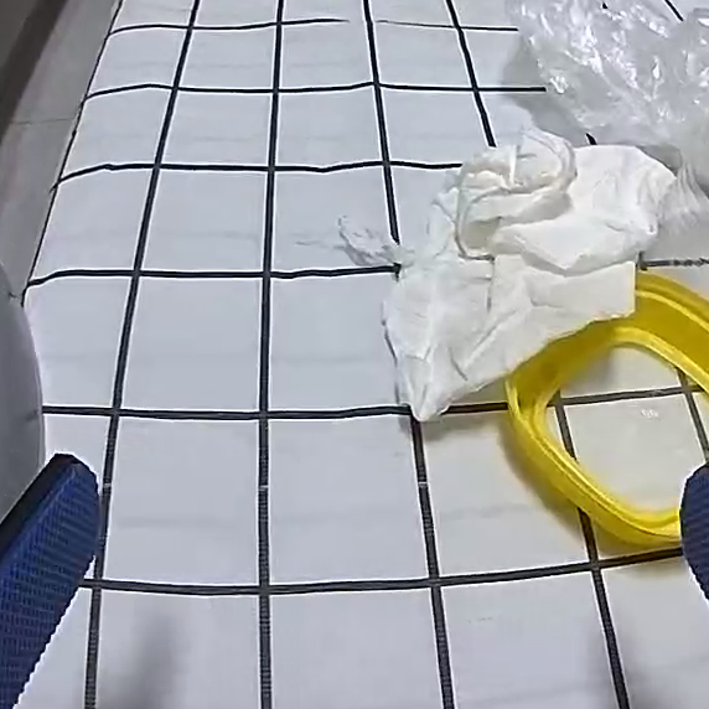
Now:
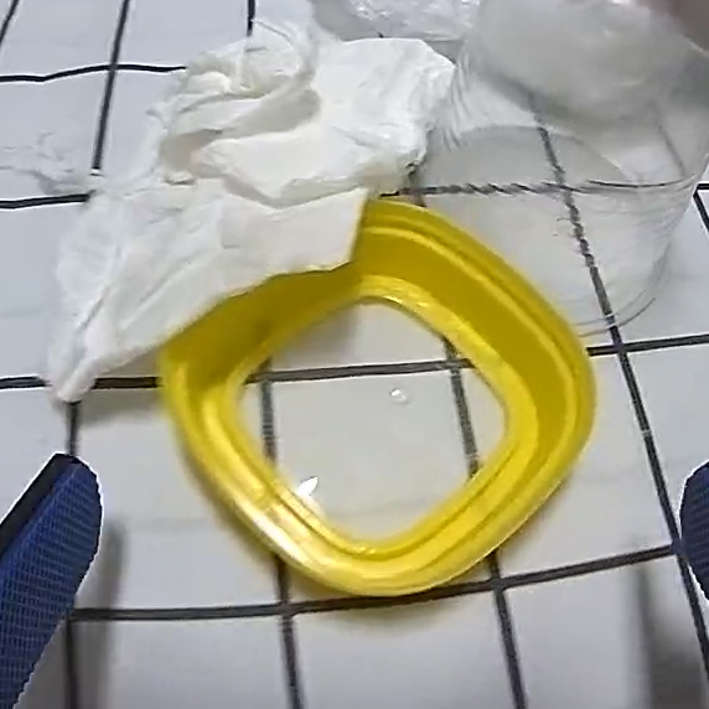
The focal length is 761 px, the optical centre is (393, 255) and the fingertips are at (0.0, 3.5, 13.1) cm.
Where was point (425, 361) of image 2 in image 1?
[667, 387]
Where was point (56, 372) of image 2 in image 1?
[414, 401]
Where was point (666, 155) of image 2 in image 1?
out of view
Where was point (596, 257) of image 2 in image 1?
out of view
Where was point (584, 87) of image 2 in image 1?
out of view
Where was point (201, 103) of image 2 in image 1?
[484, 196]
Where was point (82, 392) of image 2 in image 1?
[436, 416]
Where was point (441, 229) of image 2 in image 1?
[679, 292]
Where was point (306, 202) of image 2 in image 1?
[592, 272]
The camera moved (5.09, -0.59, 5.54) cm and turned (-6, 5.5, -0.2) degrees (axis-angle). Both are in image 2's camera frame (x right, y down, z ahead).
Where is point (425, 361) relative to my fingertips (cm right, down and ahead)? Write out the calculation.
In image 1: (667, 387)
Lens distortion: too large to triangulate
Depth ≈ 15.8 cm
Right of the camera = (x - centre x) × depth / focal length = (425 - 393) × 15.8 / 761 = 0.7 cm
Down from the camera = (y - centre y) × depth / focal length = (361 - 255) × 15.8 / 761 = 2.2 cm
Offset = (right, down, depth) - fingertips = (0.7, 2.2, 15.8) - (0.0, 3.5, 13.1) = (0.7, -1.3, 2.7) cm
If I closed now, would that point be between the fingertips? no
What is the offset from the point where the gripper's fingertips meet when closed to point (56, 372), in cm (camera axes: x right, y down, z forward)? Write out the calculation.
In image 1: (414, 401)
Lens distortion: too large to triangulate
Depth ≈ 13.5 cm
Right of the camera ≈ -6.5 cm
Down from the camera ≈ 2.3 cm
Offset = (right, down, depth) - fingertips = (-6.5, 2.3, 13.5) - (0.0, 3.5, 13.1) = (-6.5, -1.2, 0.4) cm
If I closed now, would that point be between the fingertips? no
